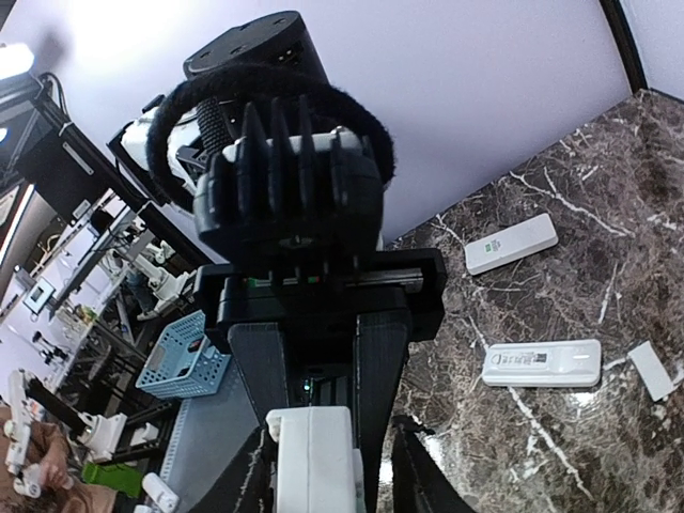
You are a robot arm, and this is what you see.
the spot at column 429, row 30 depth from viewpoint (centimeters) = 52
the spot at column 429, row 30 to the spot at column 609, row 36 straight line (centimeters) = 38
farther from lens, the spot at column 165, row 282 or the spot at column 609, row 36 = spot at column 165, row 282
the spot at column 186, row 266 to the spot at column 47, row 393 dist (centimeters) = 78
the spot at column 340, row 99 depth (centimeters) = 7
